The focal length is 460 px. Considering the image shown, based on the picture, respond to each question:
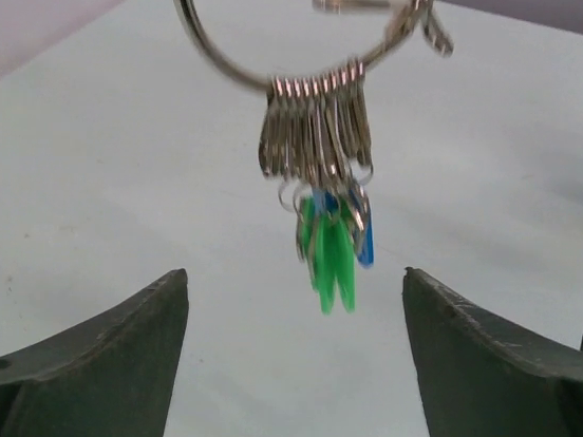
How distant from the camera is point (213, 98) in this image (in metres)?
0.537

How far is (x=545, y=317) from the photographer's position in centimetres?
34.5

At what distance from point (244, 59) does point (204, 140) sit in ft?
0.501

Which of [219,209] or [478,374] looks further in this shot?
[219,209]

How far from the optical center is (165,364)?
0.124m

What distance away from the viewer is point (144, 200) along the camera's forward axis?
1.461ft

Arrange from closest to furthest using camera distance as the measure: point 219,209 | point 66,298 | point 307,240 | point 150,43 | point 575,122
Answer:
point 307,240 < point 66,298 < point 219,209 < point 575,122 < point 150,43

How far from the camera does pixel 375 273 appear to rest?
37.8 centimetres

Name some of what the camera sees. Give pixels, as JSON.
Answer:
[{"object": "keyring", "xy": [220, 55]}]

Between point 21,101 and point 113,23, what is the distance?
0.607ft

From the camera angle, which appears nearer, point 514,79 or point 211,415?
point 211,415

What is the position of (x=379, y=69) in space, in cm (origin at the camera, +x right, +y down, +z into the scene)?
(10.8, -18.2, 55.3)

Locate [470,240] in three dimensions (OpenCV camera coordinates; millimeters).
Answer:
(157, 19, 393)

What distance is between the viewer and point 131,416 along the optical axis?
9.8 centimetres

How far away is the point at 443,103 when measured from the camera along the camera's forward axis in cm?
50.7

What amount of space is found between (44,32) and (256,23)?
0.938 feet

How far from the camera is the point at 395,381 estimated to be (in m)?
0.322

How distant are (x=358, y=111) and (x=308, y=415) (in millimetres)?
236
